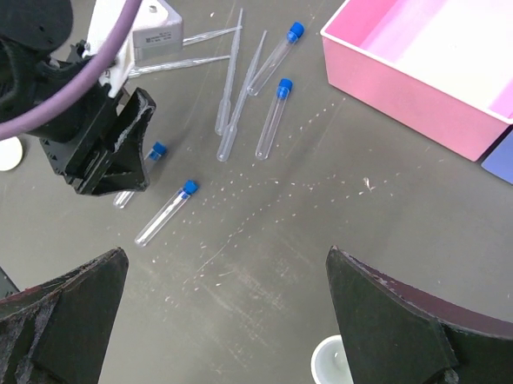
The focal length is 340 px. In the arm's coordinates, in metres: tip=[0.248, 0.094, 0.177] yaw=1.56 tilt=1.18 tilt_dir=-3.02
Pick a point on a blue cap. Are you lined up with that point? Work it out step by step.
Blue cap: pixel (296, 32)
Where the gripper would land, going straight down: (287, 284)
Offset right in the image ≈ 0.023 m
Offset up in the image ≈ 0.252 m
Image right, in the arm's axes = (cos(yaw), sin(yaw)) = (cos(1.56), sin(1.56)) = (0.011, 1.000)
Image up, in the arm's axes = (-sin(yaw), cos(yaw)) = (-1.000, 0.011)
Move = offset right · image right + offset up · image up = 0.023 · (0.011, 1.000) + 0.252 · (-1.000, 0.011) = (-0.252, 0.026) m
Target = tip + move = (0.248, 0.094) + (-0.252, 0.026) = (-0.004, 0.120) m
Length of the move = √((-0.252)² + 0.026²) = 0.253 m
Lined up (within 0.02 m)? 0.253 ≥ 0.02, so no
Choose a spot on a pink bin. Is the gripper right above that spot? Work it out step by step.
Pink bin: pixel (429, 62)
Where the gripper would land, going straight down: (287, 284)
Offset right in the image ≈ 0.138 m
Offset up in the image ≈ 0.191 m
Image right, in the arm's axes = (cos(yaw), sin(yaw)) = (cos(1.56), sin(1.56)) = (0.011, 1.000)
Image up, in the arm's axes = (-sin(yaw), cos(yaw)) = (-1.000, 0.011)
Move = offset right · image right + offset up · image up = 0.138 · (0.011, 1.000) + 0.191 · (-1.000, 0.011) = (-0.189, 0.140) m
Target = tip + move = (0.248, 0.094) + (-0.189, 0.140) = (0.059, 0.234) m
Length of the move = √((-0.189)² + 0.140²) = 0.235 m
Lined up (within 0.02 m)? 0.235 ≥ 0.02, so no
